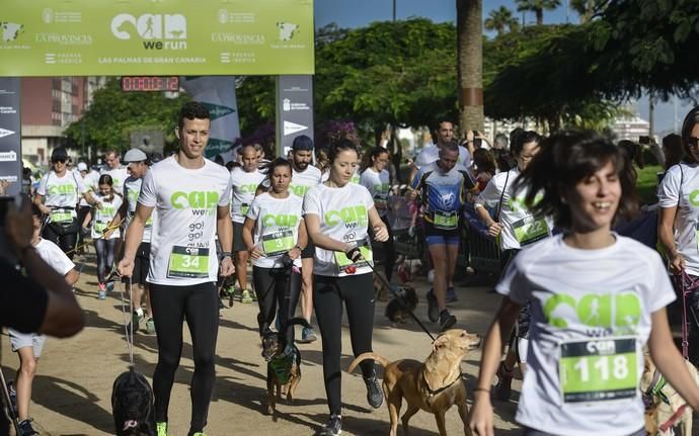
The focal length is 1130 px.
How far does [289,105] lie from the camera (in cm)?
2203

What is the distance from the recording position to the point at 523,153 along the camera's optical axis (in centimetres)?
781

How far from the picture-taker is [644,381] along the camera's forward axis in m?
5.66

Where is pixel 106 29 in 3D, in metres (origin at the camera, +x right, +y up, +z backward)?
(-4.67, 3.63, -21.78)

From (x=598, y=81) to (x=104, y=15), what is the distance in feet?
30.9

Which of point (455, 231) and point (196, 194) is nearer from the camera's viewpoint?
point (196, 194)

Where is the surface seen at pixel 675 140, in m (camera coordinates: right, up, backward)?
(2.32, 0.55, -8.05)

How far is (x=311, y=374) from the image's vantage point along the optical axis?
30.5 feet

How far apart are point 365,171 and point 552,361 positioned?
11.7 metres

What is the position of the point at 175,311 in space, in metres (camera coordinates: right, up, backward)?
(-1.02, -0.54, -6.62)

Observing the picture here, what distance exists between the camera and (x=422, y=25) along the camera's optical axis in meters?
42.1

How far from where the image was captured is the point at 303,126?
72.4ft

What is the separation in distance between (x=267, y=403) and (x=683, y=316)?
3086mm

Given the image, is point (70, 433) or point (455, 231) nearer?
point (70, 433)

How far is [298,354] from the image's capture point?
26.6ft

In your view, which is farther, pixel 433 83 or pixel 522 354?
pixel 433 83

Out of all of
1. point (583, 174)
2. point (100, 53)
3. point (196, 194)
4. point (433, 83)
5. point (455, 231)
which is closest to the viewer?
point (583, 174)

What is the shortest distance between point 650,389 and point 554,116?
29.4 metres

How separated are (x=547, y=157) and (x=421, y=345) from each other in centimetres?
668

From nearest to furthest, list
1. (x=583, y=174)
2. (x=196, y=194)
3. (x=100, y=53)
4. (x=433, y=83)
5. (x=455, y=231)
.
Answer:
1. (x=583, y=174)
2. (x=196, y=194)
3. (x=455, y=231)
4. (x=100, y=53)
5. (x=433, y=83)

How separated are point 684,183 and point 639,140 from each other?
4868mm

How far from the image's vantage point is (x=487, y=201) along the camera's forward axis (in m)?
8.87

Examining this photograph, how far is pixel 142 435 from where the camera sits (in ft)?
21.1
